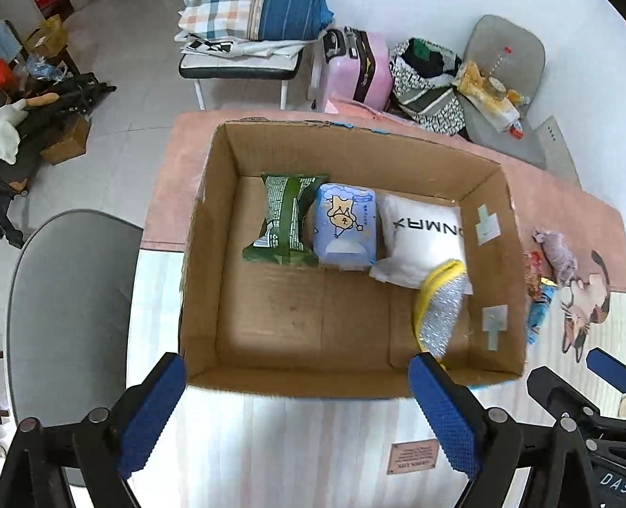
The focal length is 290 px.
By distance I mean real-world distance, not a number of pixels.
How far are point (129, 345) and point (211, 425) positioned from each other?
14.2cm

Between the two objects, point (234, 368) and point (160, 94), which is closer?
point (234, 368)

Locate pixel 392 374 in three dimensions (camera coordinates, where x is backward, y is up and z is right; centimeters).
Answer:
(-29.5, -13.4, 9.1)

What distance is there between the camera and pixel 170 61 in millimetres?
1337

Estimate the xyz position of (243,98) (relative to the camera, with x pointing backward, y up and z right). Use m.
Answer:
(-1.277, 0.797, -0.338)

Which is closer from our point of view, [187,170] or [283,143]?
[283,143]

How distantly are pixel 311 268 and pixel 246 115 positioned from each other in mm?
257

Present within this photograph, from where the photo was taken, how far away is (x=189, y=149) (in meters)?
0.371

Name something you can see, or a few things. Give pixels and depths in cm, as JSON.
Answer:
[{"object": "green pack", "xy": [287, 219], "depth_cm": 29.1}, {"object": "white pillow pack", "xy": [423, 235], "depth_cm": 29.9}, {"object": "grey chair", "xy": [69, 310], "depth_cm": 24.2}, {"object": "blue tissue pack", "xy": [346, 230], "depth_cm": 32.1}, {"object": "open cardboard box", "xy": [200, 254], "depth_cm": 24.8}, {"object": "silver-and-yellow sponge", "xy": [440, 312], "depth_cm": 27.8}]

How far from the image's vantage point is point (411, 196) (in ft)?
1.237

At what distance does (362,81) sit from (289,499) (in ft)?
3.466

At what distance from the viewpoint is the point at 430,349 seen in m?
0.288

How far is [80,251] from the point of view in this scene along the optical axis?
0.875 feet

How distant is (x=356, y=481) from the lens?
27.8 centimetres

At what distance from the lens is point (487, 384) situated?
21.3 centimetres

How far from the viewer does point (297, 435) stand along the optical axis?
289mm

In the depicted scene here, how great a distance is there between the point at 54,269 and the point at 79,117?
1490 millimetres

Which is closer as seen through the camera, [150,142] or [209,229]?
[209,229]
